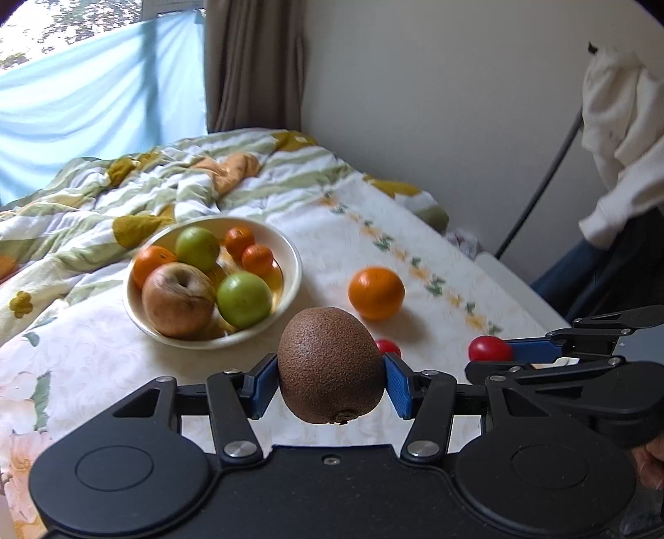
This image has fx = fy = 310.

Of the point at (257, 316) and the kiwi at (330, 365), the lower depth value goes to the kiwi at (330, 365).
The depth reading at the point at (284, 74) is 1.176 meters.
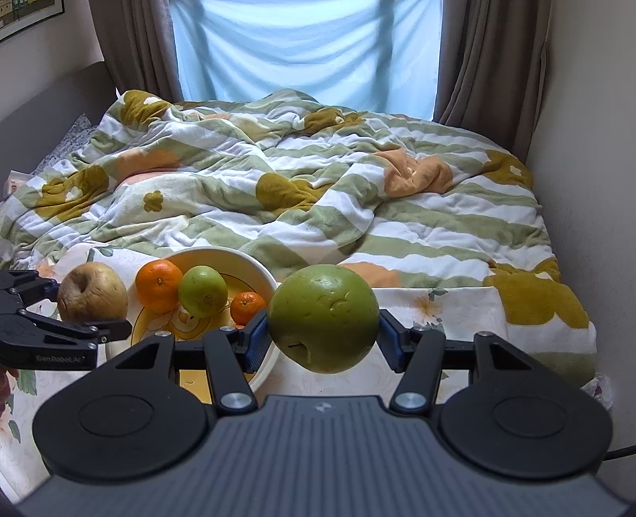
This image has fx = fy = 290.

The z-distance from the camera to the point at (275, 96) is 1.121 meters.
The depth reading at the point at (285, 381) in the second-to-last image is 0.128 meters.
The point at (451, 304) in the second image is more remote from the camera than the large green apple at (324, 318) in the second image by 0.184 meters.
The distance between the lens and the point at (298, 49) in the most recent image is 1.154 meters.
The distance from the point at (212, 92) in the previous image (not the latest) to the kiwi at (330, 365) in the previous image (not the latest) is 1.445 meters.
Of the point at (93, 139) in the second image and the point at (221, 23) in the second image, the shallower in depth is the point at (93, 139) in the second image.
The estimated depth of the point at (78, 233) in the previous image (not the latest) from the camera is 0.583 meters.
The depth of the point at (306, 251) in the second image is 0.536 meters.
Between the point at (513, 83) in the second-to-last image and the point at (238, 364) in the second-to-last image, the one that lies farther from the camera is the point at (513, 83) in the second-to-last image.
